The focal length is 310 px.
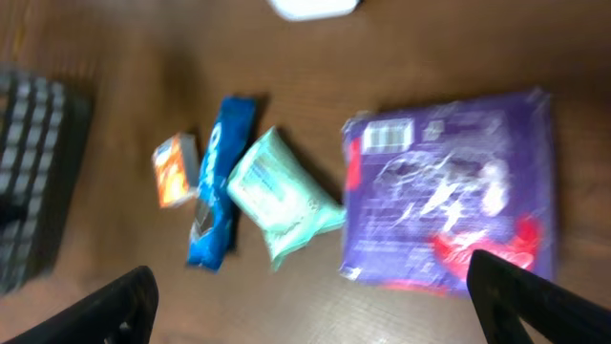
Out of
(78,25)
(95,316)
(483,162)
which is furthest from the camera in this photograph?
(78,25)

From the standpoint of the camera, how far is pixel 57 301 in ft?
1.671

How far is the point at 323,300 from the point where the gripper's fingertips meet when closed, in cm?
20.4

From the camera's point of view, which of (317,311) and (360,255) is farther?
(317,311)

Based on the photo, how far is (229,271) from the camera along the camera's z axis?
13.28 inches

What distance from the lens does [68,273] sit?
0.504 m

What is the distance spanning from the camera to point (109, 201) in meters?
0.470

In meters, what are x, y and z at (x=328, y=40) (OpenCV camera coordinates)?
(0.026, -0.131, 0.311)

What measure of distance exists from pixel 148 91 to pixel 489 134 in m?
0.443

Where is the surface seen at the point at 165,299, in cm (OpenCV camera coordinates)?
(-17.0, 15.9, 38.1)

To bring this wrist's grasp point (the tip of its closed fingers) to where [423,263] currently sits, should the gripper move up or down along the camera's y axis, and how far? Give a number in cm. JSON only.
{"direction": "down", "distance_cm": 2.3}

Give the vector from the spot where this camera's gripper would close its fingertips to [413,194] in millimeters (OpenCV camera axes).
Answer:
(71, -20, 104)

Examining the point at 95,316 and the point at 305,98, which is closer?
the point at 95,316

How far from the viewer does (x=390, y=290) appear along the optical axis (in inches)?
9.93

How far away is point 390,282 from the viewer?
20.3 centimetres

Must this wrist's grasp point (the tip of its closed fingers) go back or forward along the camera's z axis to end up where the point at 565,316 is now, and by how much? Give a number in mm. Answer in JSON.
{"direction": "back", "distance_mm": 36}

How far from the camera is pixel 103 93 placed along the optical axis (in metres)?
0.519

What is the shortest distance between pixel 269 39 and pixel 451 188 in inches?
10.21

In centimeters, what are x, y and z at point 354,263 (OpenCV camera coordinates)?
(3.6, 6.4, 21.4)

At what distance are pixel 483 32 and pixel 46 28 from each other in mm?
852

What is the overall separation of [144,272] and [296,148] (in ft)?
0.759

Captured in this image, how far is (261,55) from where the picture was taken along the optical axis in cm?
35.2

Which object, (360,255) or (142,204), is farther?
(142,204)

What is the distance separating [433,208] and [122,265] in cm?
42.8

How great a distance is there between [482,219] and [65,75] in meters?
0.739

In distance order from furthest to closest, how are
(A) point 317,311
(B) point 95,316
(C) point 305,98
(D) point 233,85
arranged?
(D) point 233,85, (C) point 305,98, (A) point 317,311, (B) point 95,316

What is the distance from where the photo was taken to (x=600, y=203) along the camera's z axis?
19.6 cm
